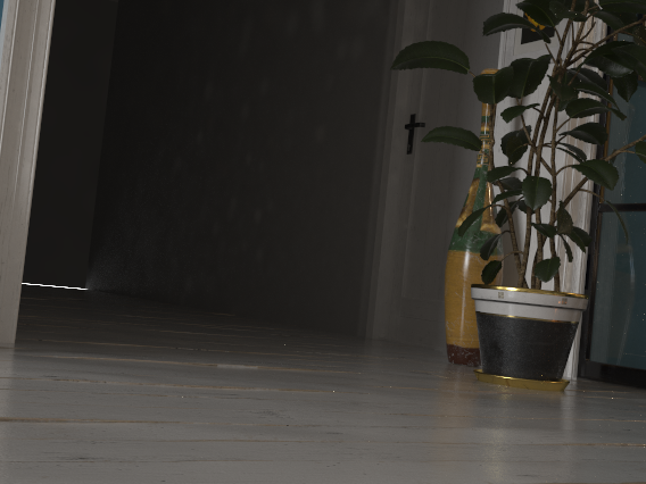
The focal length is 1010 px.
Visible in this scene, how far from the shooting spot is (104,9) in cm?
903

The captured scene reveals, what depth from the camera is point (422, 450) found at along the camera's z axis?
5.18 ft

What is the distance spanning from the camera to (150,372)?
232 centimetres

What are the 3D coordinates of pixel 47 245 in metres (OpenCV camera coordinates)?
(-2.43, 0.03, 8.80)

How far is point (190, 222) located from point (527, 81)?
433 centimetres

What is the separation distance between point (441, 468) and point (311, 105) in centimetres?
462

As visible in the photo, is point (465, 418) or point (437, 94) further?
point (437, 94)

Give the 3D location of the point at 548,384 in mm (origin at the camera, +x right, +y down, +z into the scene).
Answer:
(667, 422, 3002)

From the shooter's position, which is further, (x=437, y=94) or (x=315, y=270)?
(x=315, y=270)

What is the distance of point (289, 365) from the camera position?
290 centimetres

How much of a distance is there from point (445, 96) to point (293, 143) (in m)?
1.27

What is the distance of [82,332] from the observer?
3400mm

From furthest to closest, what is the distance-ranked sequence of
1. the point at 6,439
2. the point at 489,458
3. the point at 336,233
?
the point at 336,233, the point at 489,458, the point at 6,439

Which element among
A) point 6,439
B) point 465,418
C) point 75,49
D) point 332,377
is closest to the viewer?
point 6,439

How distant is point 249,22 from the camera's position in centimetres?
671

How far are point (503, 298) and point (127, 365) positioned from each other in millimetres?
1163

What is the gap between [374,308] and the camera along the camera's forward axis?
519 cm

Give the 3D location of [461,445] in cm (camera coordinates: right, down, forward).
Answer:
(23, 34, 168)

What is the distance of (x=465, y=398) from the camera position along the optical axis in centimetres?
251

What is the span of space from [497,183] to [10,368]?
170cm

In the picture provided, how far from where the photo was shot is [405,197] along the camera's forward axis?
5.18 meters

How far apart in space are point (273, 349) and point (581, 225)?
1.24 metres

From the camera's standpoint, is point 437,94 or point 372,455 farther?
point 437,94
